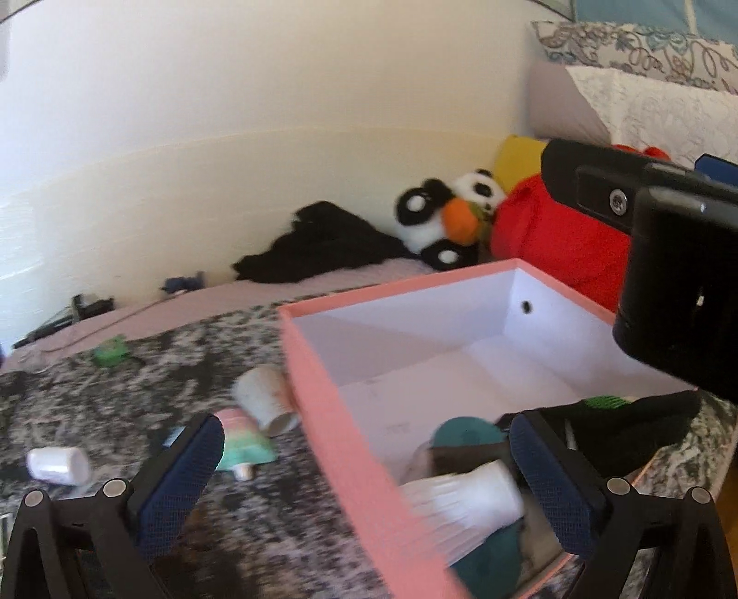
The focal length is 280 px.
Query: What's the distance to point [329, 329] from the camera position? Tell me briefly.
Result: Looks like 33.6 centimeters.
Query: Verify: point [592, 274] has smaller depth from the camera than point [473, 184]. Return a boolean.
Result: true
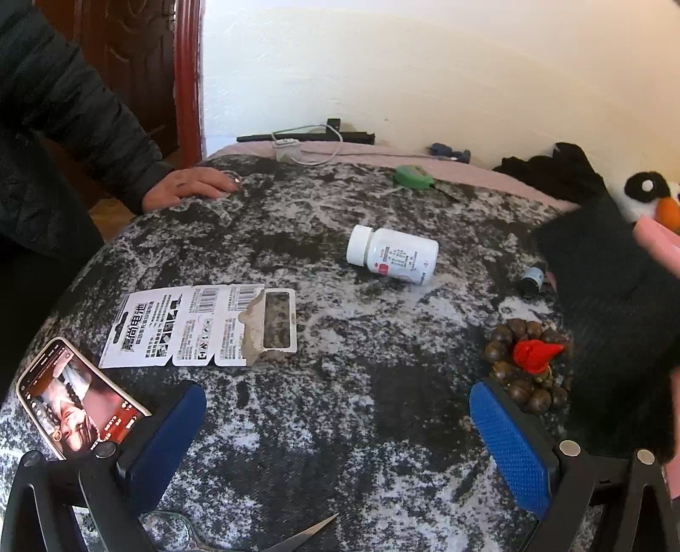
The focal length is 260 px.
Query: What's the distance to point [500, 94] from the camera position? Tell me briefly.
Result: Looks like 52.4 centimeters.
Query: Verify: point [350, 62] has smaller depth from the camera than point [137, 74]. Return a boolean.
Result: true
